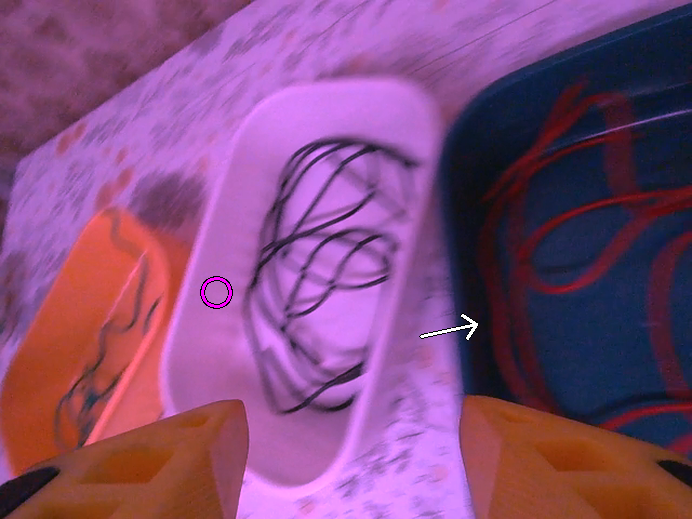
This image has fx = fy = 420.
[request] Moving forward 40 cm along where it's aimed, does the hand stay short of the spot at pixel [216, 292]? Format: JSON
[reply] {"estimate": false}
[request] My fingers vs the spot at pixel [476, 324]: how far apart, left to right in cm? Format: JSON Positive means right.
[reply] {"right_cm": 6.2}
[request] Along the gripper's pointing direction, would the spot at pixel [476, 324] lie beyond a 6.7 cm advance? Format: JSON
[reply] {"estimate": true}
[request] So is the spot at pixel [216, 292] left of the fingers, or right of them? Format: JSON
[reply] {"estimate": "left"}
